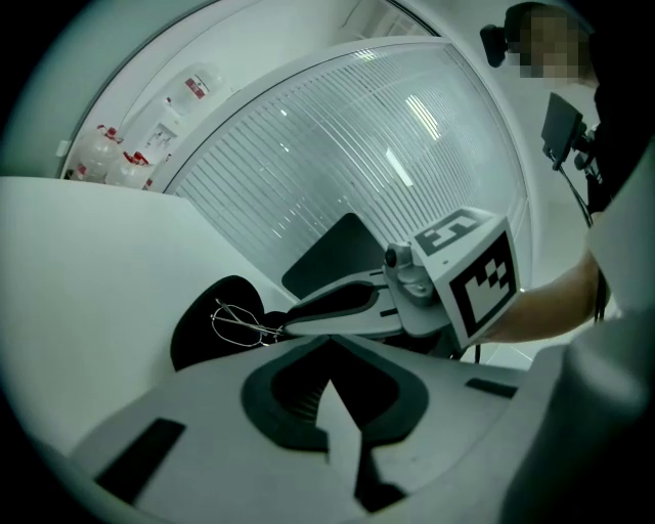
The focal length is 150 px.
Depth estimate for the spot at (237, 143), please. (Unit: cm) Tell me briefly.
The camera sees the spot at (237, 143) at a depth of 26.8 cm.
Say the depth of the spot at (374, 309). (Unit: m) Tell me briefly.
From the lens, the spot at (374, 309) is about 0.107 m away.
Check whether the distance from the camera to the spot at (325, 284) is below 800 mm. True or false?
true
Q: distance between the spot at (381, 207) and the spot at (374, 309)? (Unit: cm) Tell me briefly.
The real-world distance between the spot at (381, 207) and the spot at (374, 309) is approximately 34.6 cm.
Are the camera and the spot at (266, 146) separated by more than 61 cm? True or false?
false
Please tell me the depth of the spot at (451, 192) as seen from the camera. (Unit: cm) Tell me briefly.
Along the camera's viewing axis, the spot at (451, 192) is 42.6 cm out.
